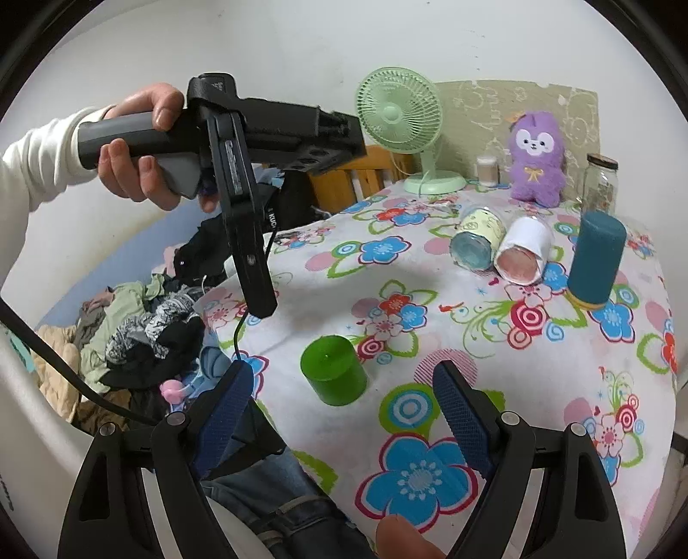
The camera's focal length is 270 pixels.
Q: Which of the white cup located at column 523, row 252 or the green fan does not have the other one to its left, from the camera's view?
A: The green fan.
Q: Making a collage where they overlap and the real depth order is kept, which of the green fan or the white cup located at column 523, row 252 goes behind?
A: The green fan.
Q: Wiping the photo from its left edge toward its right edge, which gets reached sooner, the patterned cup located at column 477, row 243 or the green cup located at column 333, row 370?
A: The green cup.
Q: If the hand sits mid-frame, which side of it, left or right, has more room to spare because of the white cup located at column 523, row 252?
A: Left.
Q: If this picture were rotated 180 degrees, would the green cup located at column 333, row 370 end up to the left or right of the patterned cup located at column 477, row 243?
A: Right.
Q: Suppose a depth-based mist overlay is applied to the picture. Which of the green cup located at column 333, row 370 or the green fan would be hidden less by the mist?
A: The green cup.
